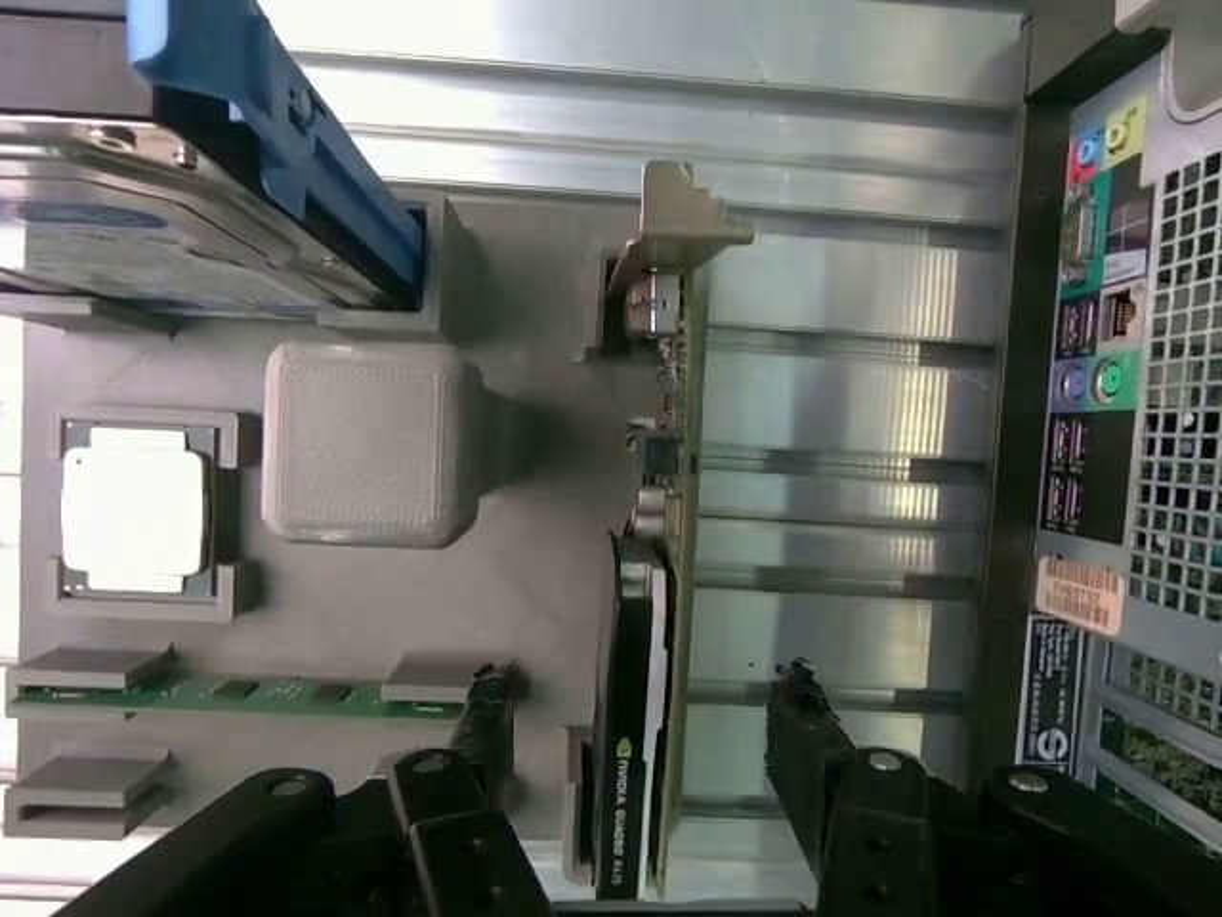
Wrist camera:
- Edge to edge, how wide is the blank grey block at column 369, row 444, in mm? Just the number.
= 31
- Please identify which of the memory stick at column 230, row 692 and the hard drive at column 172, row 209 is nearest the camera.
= hard drive
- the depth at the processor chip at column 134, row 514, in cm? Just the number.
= 22.6
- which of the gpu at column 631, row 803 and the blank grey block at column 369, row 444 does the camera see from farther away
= gpu
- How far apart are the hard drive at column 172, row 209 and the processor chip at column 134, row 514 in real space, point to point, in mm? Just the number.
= 139
